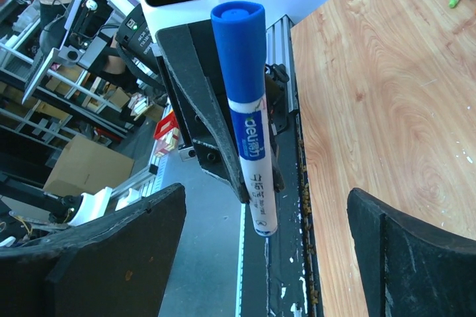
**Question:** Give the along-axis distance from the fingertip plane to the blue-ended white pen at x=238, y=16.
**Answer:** Approximately 0.5 centimetres.

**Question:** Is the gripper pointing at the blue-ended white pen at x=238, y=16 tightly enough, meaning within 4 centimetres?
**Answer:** No.

